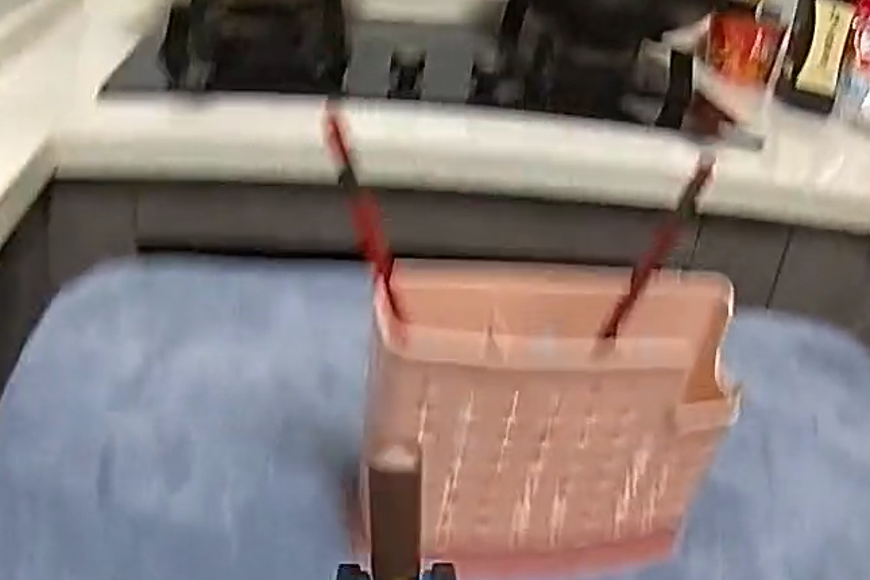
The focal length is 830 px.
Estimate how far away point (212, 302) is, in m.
0.609
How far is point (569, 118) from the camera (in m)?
0.876
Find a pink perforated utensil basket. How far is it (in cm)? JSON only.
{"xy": [568, 448], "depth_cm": 38.1}
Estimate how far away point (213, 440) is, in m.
0.490
